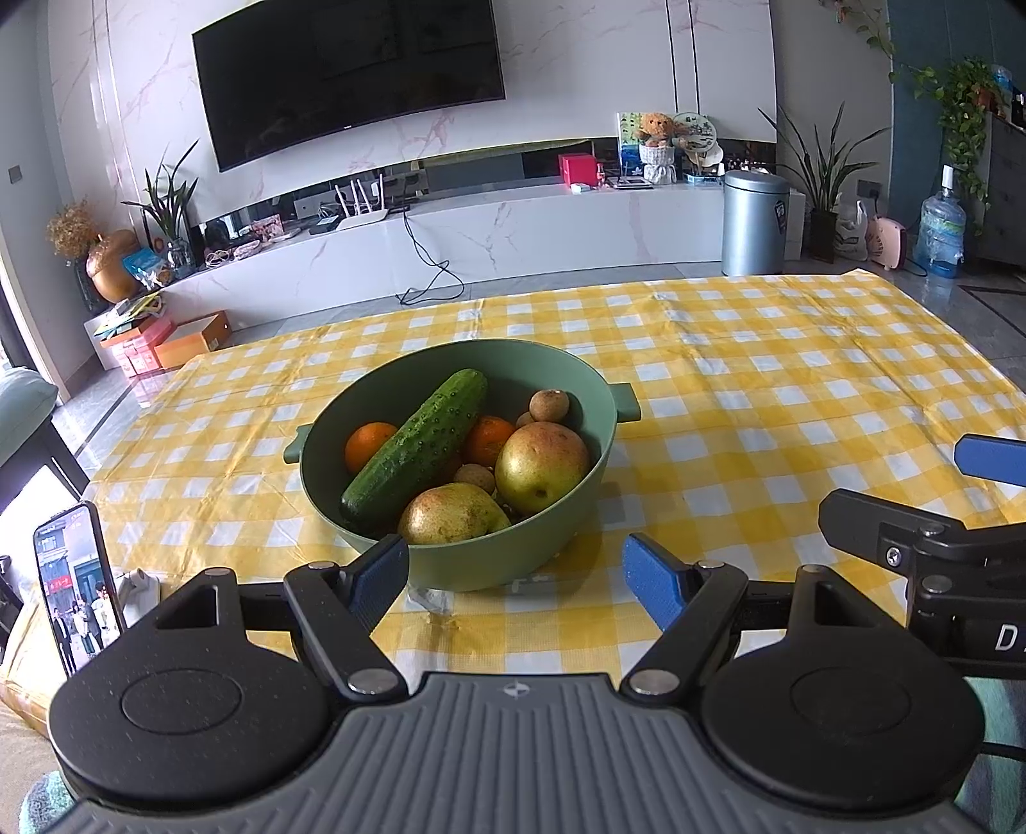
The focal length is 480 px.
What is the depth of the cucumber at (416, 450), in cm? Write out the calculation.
Physical span: about 3.6 cm
Endpoints: (397, 431), (439, 472)
Apparent span = sqrt((439 - 397)^2 + (472 - 431)^2) = 59 px
Depth = focal length * physical span / apparent span = 480 * 3.6 / 59 = 29.3 cm
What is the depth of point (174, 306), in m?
1.714
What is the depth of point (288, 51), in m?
1.253
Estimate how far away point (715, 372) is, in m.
0.436
